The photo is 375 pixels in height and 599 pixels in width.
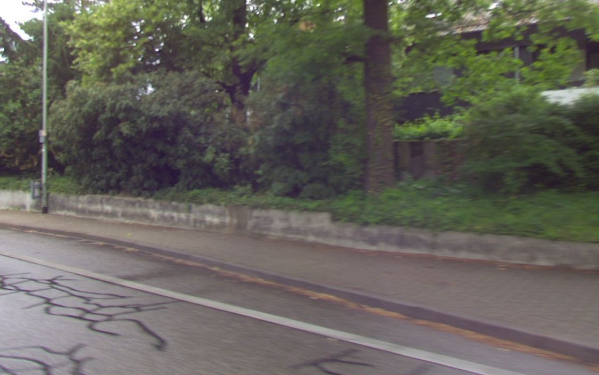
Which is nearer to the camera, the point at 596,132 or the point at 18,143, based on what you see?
the point at 596,132

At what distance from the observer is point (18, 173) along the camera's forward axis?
826 inches

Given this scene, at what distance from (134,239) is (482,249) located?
276 inches

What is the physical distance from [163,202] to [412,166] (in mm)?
6212

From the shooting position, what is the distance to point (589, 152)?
9.99 meters

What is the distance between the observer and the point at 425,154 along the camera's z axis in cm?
1258

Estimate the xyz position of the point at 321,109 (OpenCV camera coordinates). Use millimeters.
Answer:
(440, -1609, 11384)

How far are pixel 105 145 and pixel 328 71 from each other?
7.20 m

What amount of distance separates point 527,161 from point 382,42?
3438mm

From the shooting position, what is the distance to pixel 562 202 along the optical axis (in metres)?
9.01

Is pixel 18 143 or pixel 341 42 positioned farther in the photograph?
pixel 18 143

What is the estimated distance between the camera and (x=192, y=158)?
14013mm

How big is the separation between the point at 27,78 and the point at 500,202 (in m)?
15.7

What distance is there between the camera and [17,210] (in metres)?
6.94

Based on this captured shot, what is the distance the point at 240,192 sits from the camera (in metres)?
12.7

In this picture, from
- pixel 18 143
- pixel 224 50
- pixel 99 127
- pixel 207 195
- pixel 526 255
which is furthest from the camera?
pixel 18 143

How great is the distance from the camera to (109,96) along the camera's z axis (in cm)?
1303

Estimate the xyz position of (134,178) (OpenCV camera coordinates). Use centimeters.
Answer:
(-444, -22, 1392)

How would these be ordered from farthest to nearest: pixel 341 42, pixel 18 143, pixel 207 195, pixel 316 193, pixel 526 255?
pixel 18 143 > pixel 207 195 > pixel 316 193 > pixel 341 42 > pixel 526 255

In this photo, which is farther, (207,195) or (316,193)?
(207,195)

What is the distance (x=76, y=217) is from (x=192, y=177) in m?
4.91

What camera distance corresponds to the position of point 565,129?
9617mm

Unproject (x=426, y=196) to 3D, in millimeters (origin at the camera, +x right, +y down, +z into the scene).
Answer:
(2441, 160, 10695)
